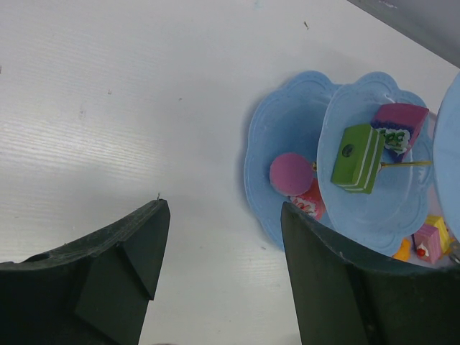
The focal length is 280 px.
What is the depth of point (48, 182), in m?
0.27
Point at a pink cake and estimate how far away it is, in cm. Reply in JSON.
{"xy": [399, 121], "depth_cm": 29.8}
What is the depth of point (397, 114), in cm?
30.3
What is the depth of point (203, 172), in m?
0.34
